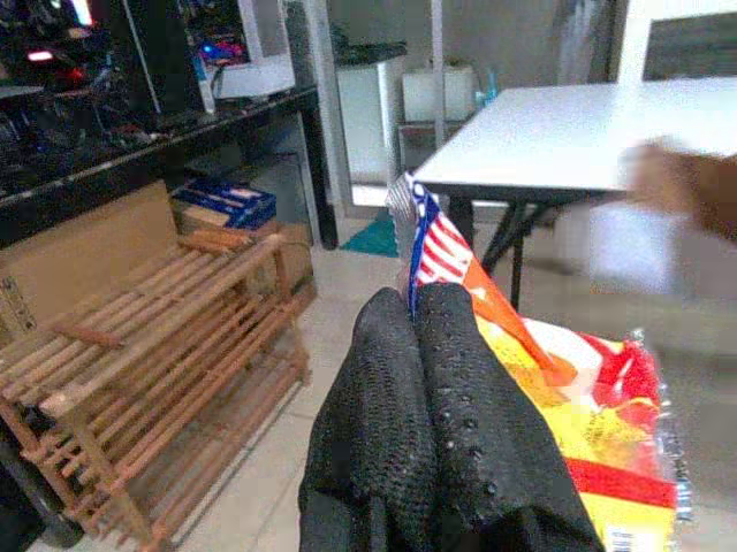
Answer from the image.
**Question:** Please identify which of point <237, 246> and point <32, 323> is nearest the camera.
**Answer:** Point <32, 323>

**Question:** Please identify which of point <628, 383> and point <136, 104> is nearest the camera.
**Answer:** Point <628, 383>

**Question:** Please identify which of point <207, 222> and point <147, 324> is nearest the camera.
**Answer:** Point <147, 324>

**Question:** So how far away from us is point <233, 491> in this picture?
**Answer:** Around 1005 mm

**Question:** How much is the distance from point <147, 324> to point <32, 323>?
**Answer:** Around 228 mm

